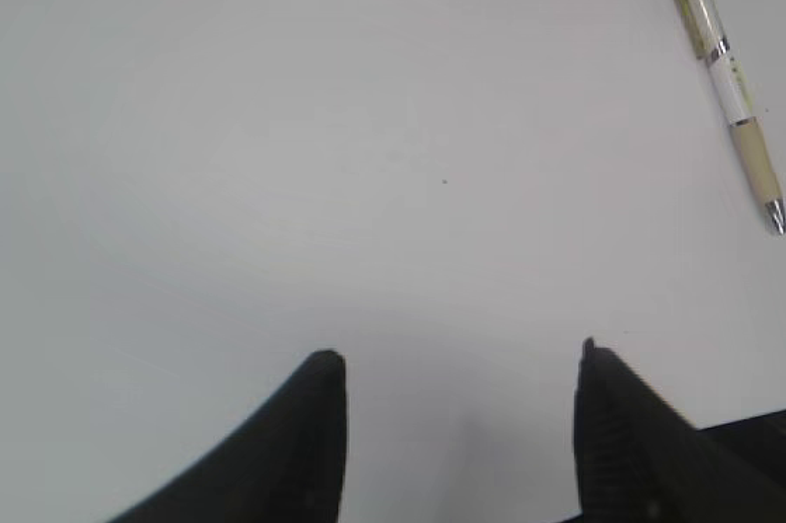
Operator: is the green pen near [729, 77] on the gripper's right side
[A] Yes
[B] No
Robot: A
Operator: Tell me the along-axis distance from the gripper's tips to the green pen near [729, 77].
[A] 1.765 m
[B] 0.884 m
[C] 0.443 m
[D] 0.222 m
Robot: D
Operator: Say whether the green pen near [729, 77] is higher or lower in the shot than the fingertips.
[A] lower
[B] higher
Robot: B
